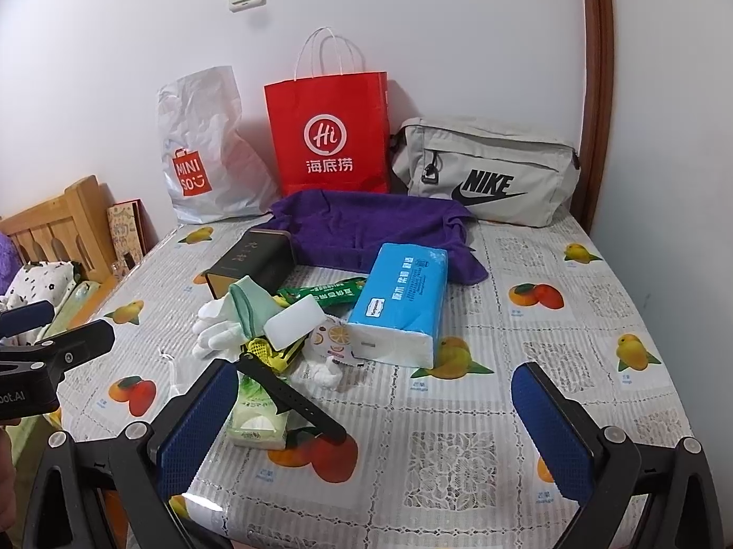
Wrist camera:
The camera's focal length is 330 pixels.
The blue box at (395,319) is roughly 8.9 cm across.
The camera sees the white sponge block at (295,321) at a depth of 29.0 cm.
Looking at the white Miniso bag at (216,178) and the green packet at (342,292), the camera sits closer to the green packet.
